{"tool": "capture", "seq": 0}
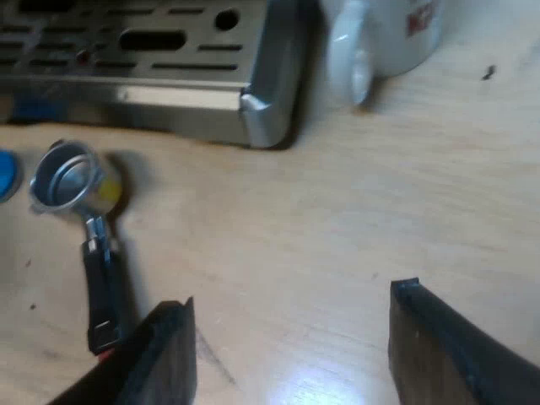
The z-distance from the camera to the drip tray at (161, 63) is 36.9 centimeters.
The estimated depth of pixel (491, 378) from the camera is 7.9 centimeters.
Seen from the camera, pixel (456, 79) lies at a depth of 36.8 centimeters.
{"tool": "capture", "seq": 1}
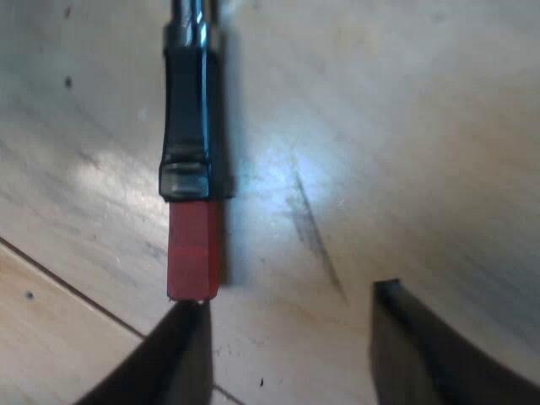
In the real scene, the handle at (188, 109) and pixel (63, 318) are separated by 13.1 centimeters, point to point.
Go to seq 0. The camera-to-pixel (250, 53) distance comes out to 35.0 centimeters.
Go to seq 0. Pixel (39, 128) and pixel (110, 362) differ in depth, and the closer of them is pixel (110, 362).
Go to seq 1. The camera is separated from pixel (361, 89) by 24.4 centimeters.
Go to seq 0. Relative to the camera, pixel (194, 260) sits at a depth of 37.1 centimeters.
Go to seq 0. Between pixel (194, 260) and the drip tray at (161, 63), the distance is 14.2 centimeters.
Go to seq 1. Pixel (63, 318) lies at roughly 27.3 centimeters from the camera.
